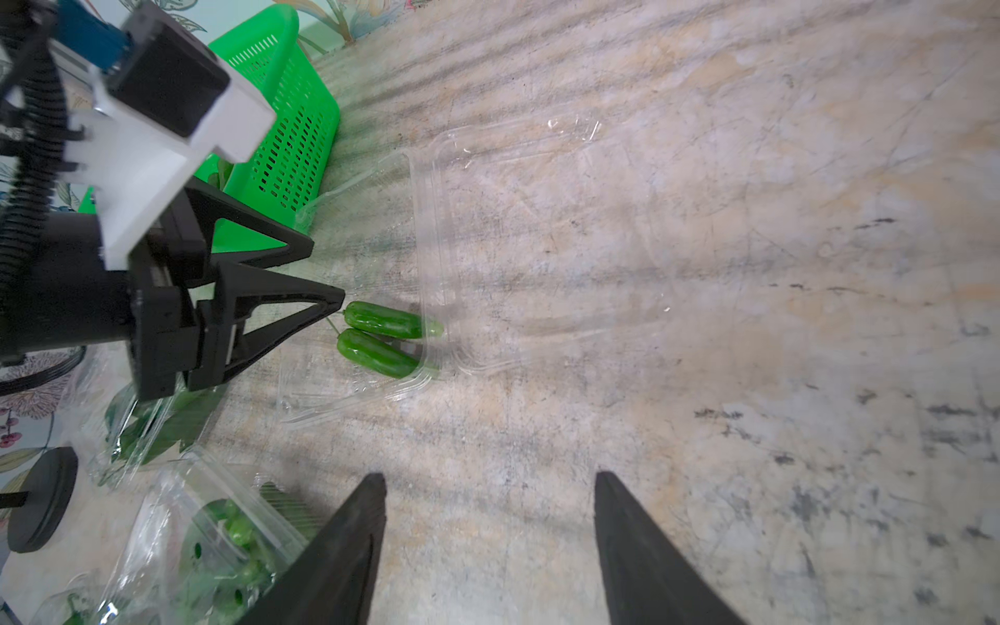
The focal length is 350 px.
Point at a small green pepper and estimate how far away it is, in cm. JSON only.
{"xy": [359, 346], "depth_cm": 26.2}
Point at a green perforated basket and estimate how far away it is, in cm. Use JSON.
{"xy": [272, 183], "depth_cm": 32.8}
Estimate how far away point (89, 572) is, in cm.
37.1
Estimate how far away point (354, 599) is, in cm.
7.9
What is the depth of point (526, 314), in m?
0.243
